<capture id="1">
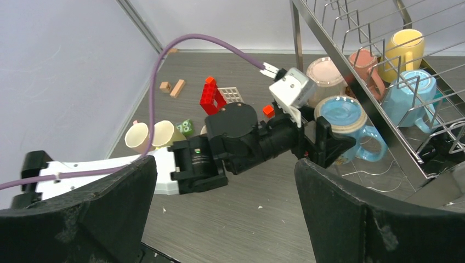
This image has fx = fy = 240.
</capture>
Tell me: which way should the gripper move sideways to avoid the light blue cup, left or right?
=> left
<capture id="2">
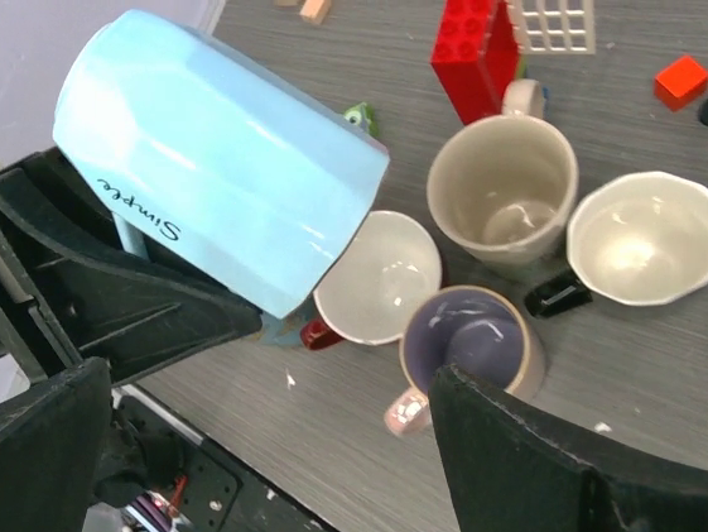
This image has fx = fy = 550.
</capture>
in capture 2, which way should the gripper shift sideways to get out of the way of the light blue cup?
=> right
